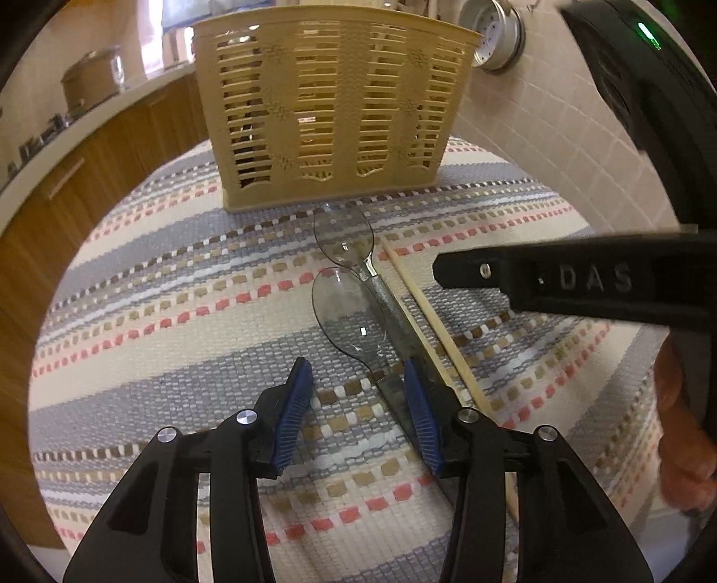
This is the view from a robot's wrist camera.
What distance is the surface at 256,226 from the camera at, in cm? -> 18.0cm
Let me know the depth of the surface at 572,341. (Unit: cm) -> 14.9cm
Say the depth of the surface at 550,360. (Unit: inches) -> 5.5in
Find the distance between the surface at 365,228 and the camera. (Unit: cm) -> 18.6cm
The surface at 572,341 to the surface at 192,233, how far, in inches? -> 11.2in
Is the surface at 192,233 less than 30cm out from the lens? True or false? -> true
